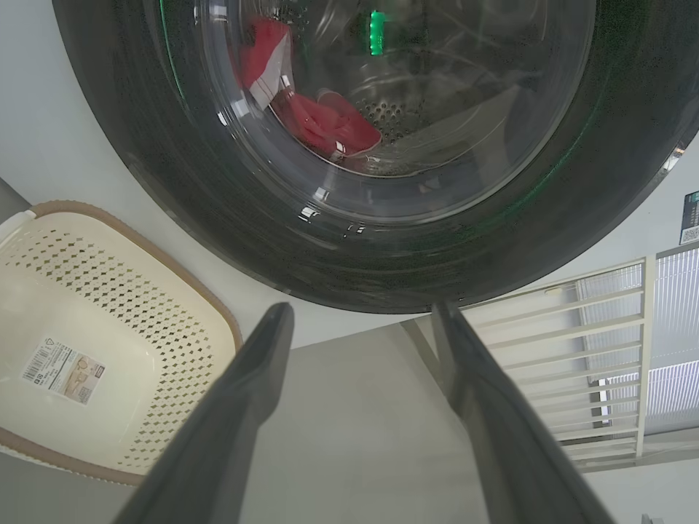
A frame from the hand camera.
How far is it from point x=558, y=209 over to the white railing at x=552, y=348 in centimetres?

148.2

In three-dimensional space, how far apart are point x=621, y=148 and the clothes at x=326, y=119 in centimetres?

28.3

What's the camera's distance to the white railing at x=552, y=348 in centimetres?

153.3

Please tell me the depth of the clothes at x=326, y=119 as seen from the camera. I need it in centimetres.

39.7

